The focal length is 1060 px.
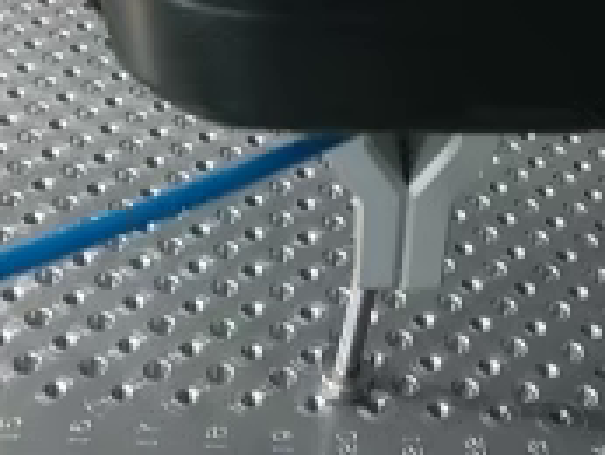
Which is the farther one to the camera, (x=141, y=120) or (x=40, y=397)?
(x=141, y=120)

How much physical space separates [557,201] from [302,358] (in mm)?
142

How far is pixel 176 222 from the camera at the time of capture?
393mm

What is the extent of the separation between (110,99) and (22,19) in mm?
76

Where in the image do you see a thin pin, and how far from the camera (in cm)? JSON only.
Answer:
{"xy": [351, 341], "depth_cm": 32.5}

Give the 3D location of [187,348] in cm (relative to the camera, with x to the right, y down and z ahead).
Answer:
(-3.8, 3.9, 34.8)

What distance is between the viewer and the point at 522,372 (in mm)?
354

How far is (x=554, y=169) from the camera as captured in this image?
17.61 inches

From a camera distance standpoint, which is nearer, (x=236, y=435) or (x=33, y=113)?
(x=236, y=435)

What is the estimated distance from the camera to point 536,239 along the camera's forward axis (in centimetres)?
41.4

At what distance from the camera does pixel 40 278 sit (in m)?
0.364

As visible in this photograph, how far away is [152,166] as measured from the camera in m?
0.421

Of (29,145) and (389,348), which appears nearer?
(389,348)

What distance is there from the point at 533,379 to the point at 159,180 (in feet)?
0.524

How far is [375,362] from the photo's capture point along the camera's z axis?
0.353m

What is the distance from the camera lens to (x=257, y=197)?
0.410 metres

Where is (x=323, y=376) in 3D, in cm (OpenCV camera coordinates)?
(0.7, 4.8, 34.0)
